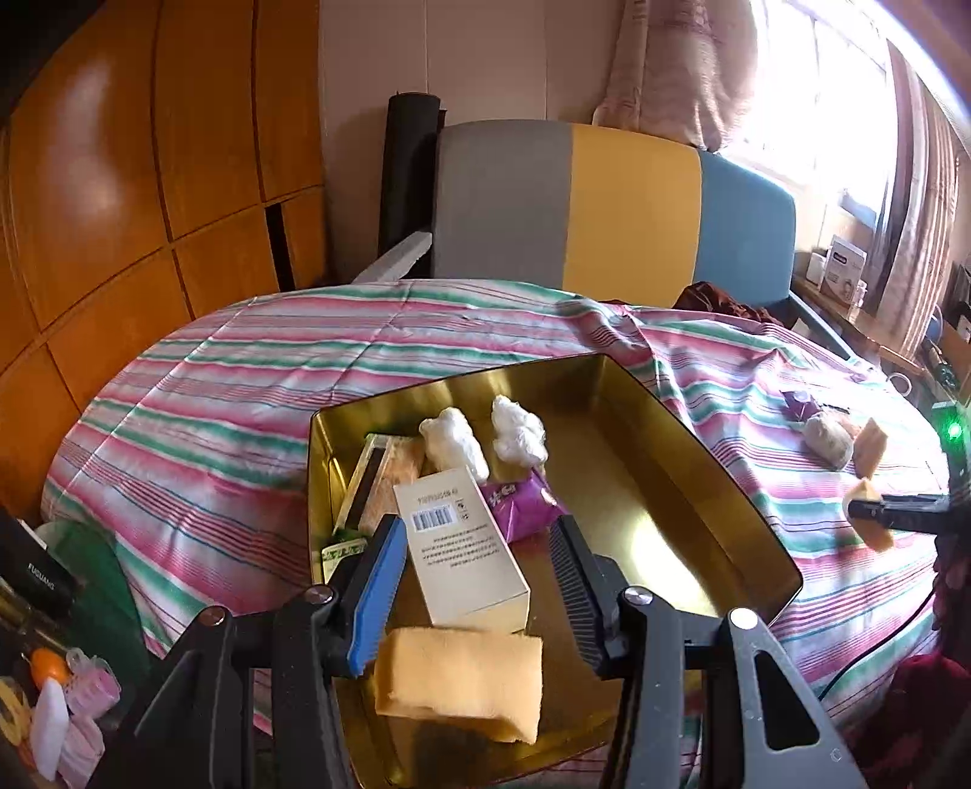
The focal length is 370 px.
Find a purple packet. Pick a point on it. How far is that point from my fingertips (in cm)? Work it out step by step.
Where the fingertips would meet: pixel (477, 521), depth ≈ 13.1 cm
Purple packet: pixel (524, 508), depth ≈ 23.8 cm
Ahead = object depth - fingertip depth = 23.8 - 13.1 = 10.7 cm
Right of the fingertips ≈ 3.0 cm
Down from the fingertips ≈ 2.0 cm
Distance = √(ahead² + right² + down²) = √(10.7² + 3.0² + 2.0²) = 11.3 cm
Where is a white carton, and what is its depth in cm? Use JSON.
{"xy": [473, 584], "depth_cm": 17.1}
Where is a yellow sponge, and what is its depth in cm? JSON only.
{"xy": [473, 680], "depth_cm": 12.9}
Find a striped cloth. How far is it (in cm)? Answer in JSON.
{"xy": [187, 456], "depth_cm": 30.7}
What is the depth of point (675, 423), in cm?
26.6
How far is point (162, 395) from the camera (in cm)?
39.0
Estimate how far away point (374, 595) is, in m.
0.082
